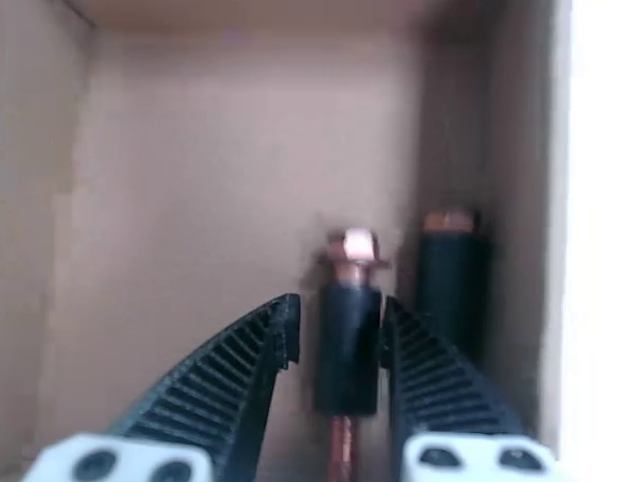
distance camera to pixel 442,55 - 15.5 cm
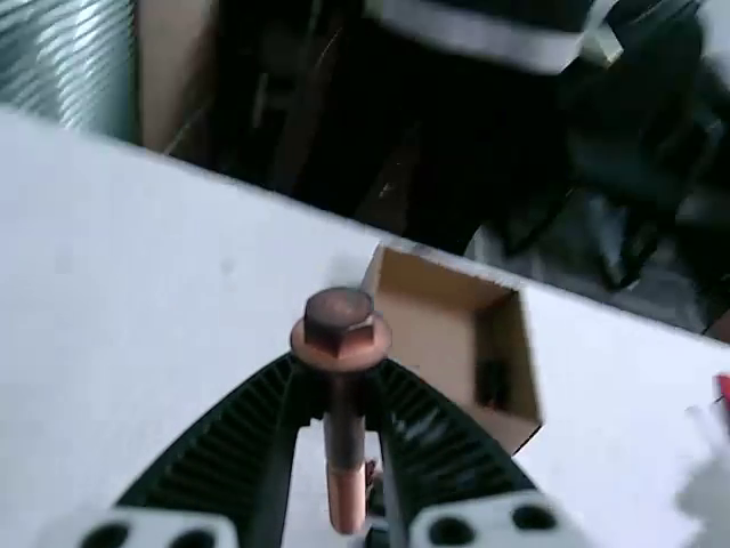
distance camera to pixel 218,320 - 42.7 cm
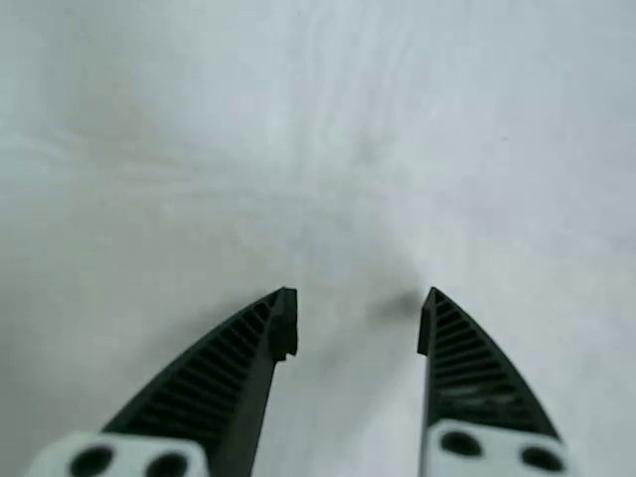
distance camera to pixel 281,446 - 13.4 cm
